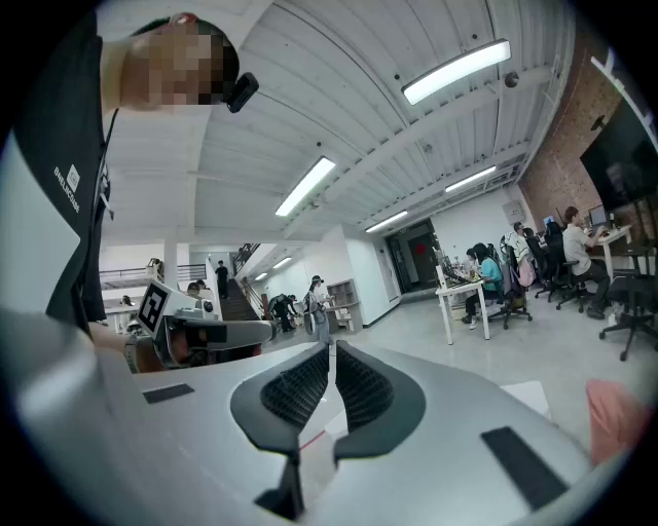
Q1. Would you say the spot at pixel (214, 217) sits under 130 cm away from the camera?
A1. No

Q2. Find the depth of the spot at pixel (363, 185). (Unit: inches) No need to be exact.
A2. 112 in

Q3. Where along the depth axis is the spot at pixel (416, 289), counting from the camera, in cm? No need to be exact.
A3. 519 cm

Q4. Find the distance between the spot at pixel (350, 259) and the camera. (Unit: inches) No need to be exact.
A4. 157 in

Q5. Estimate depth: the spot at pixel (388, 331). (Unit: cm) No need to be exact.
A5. 302 cm

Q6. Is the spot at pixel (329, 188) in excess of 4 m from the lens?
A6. No

